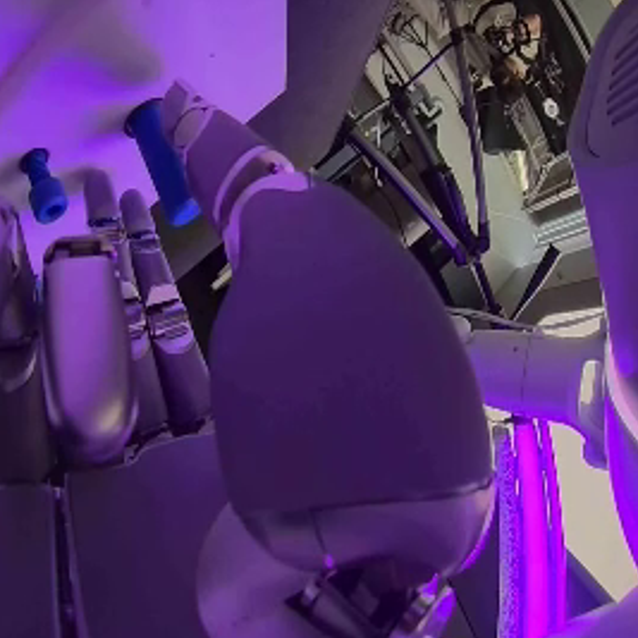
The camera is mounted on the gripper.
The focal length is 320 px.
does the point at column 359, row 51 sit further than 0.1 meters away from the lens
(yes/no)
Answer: Yes.
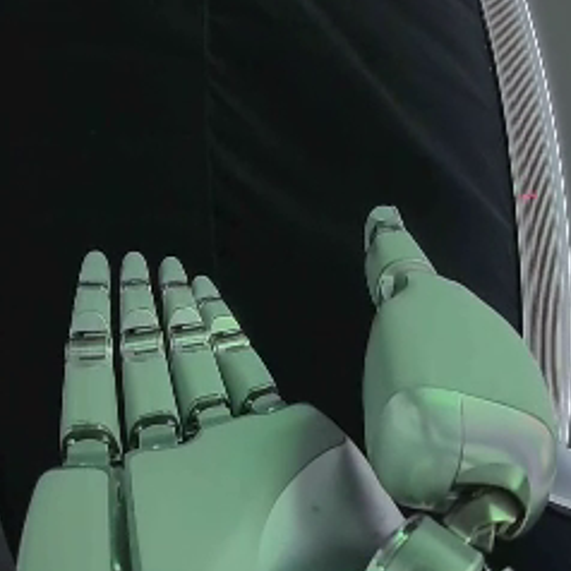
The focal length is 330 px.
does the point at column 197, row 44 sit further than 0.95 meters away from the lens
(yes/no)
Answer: No.
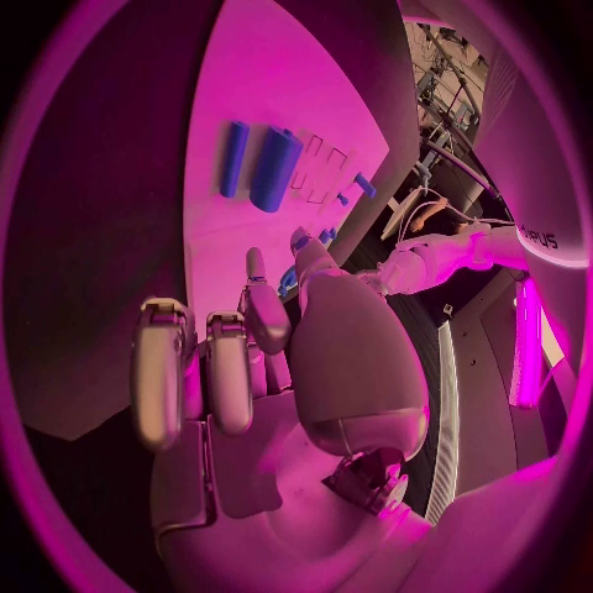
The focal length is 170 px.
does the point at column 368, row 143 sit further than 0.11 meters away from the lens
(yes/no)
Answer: Yes.
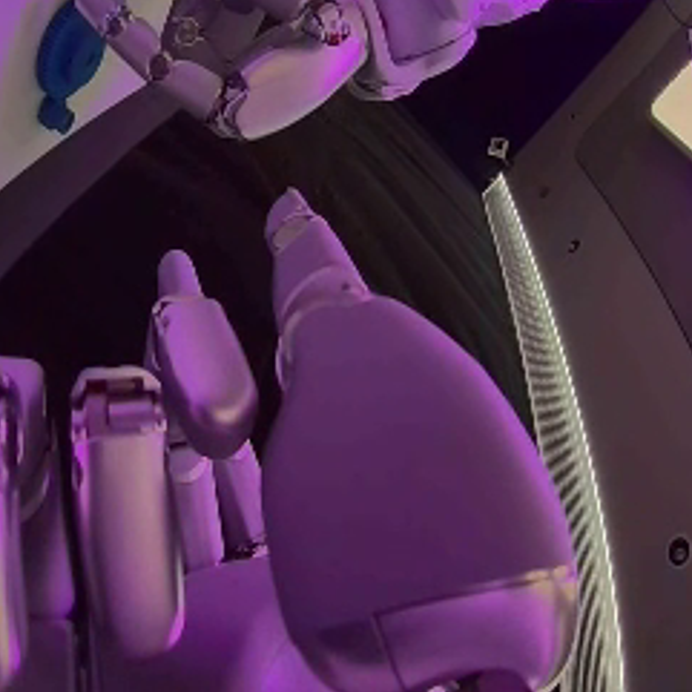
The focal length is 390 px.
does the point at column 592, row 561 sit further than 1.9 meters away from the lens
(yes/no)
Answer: No.
